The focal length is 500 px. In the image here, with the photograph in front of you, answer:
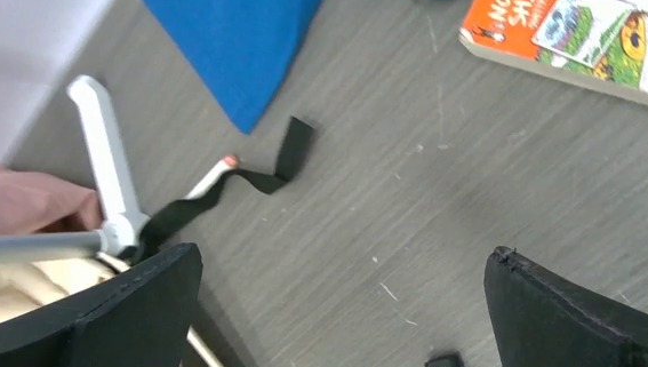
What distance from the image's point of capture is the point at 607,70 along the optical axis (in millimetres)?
257

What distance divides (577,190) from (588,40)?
86 millimetres

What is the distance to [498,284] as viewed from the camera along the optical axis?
0.438 ft

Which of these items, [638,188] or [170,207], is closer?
[638,188]

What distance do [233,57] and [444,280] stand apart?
0.857ft

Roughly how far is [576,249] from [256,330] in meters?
0.26

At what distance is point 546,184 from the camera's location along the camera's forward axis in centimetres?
29.9

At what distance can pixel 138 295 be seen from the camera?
0.358 ft

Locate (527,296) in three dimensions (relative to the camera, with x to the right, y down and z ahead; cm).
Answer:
(4.8, 2.6, 11.2)

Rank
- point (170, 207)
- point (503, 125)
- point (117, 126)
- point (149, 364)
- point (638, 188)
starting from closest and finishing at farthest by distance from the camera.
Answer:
point (149, 364)
point (638, 188)
point (503, 125)
point (170, 207)
point (117, 126)

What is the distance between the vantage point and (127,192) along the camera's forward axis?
50.3 centimetres

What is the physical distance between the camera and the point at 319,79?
1.303 ft

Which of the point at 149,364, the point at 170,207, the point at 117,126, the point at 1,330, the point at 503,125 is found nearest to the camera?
the point at 1,330

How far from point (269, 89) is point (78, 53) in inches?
11.75

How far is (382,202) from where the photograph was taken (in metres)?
0.36

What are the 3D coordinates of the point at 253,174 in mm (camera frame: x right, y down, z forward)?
(-58, -7, 415)

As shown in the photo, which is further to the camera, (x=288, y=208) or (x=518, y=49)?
(x=288, y=208)

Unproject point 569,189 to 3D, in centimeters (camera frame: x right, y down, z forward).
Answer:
(14.9, 0.4, 29.1)

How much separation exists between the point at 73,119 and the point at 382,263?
41.8 centimetres

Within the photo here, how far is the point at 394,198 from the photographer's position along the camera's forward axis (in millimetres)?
354

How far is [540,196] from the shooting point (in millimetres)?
300

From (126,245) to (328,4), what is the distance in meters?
0.28
